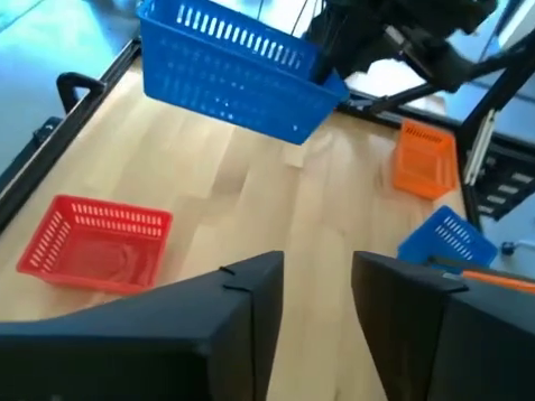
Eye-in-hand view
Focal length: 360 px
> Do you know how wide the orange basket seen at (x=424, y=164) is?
I'd put it at 126 millimeters.
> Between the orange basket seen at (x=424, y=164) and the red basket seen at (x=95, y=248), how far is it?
Approximately 626 millimeters.
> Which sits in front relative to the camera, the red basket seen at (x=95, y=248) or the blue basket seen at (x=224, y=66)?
The blue basket is in front.
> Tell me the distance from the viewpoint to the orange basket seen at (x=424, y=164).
I'd say 755 millimeters.
